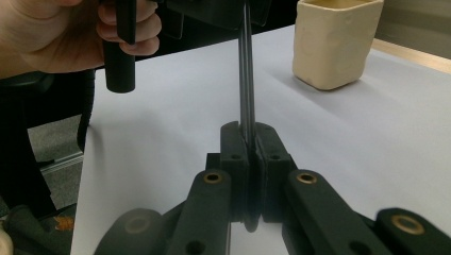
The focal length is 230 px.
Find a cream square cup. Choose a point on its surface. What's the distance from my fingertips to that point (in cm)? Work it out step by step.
Where the fingertips would meet: at (243, 140), depth ≈ 11.2 cm
Cream square cup: at (335, 26), depth ≈ 26.6 cm
Forward = object depth − fingertip depth = 26.6 − 11.2 = 15.4 cm
Right of the fingertips ≈ 11.9 cm
Down from the fingertips ≈ -12.4 cm
Total distance = √(forward² + right² + down²) = √(15.4² + 11.9² + (-12.4)²) = 23.1 cm
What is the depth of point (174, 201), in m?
0.210
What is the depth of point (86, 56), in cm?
21.2
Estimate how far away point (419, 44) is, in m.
1.244
